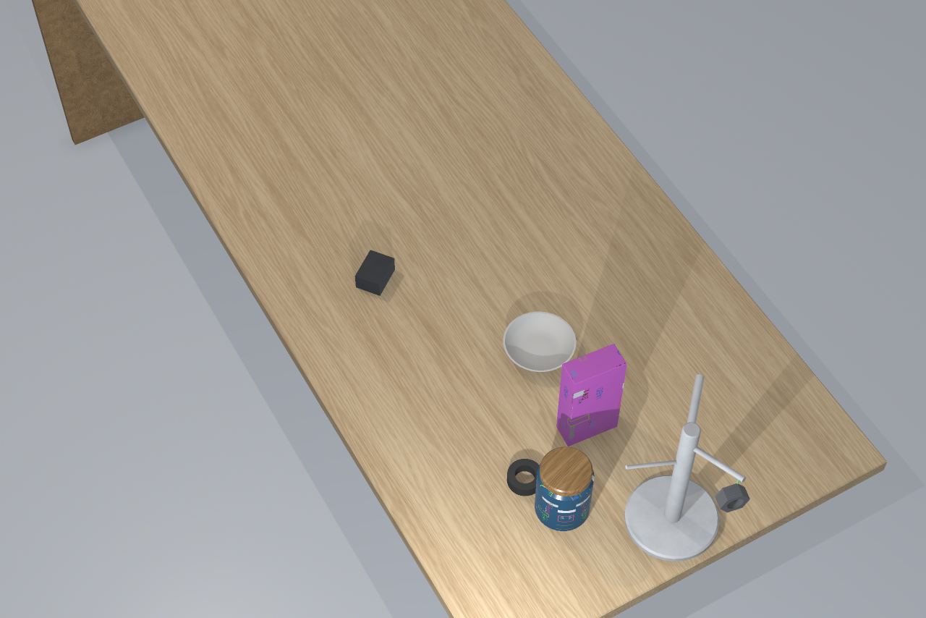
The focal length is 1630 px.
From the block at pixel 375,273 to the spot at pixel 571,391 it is 0.5 metres.
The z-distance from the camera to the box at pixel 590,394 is 2.4 metres.
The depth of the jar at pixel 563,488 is 2.4 metres.
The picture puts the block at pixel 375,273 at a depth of 2.7 metres.
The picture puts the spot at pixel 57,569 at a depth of 3.3 metres.
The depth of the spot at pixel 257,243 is 2.8 metres.
